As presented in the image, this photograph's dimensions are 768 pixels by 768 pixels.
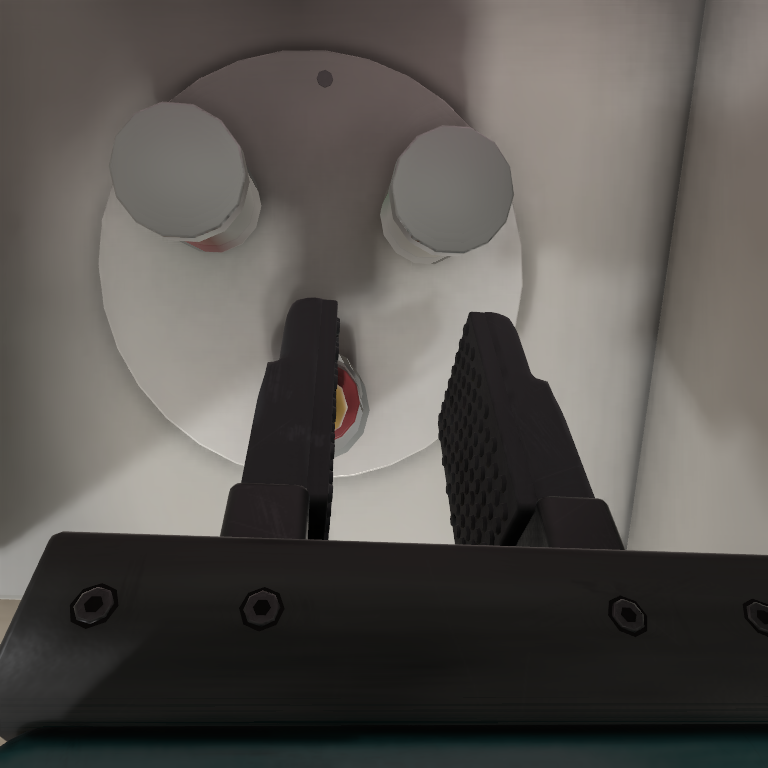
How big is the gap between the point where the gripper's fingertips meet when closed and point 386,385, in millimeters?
79

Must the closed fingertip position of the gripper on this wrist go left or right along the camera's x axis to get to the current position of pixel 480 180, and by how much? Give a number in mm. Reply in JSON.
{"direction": "right", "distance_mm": 27}

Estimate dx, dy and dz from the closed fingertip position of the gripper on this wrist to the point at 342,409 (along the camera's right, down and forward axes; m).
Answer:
(-0.016, 0.012, 0.041)

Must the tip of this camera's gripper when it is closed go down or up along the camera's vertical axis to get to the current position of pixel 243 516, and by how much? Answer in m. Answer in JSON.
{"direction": "down", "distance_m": 0.022}

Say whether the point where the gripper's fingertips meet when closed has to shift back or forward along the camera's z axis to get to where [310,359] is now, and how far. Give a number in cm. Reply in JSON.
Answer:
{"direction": "back", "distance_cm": 3.1}

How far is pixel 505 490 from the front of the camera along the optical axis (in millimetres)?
89

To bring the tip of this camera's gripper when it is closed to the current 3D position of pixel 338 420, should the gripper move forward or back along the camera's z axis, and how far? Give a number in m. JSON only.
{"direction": "forward", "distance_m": 0.041}

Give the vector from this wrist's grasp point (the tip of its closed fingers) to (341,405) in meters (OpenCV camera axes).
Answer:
(-0.016, 0.011, 0.040)

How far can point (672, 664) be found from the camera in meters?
0.06

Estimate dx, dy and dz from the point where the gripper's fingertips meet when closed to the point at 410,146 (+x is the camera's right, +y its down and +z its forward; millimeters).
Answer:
(6, -66, 26)

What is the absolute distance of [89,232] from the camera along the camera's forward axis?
200 mm

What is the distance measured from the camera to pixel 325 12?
0.20m

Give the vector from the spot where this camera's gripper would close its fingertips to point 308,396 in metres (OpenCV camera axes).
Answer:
(-0.015, 0.006, -0.039)

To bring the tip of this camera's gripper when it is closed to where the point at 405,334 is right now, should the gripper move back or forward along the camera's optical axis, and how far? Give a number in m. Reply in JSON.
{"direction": "forward", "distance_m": 0.077}

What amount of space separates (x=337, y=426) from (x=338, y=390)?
0.01 meters

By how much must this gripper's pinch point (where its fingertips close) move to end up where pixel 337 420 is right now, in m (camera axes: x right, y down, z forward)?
(-0.017, 0.016, 0.040)

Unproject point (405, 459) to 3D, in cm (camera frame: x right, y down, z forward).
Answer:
(0.9, 3.2, 22.4)

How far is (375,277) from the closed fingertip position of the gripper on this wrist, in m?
0.08
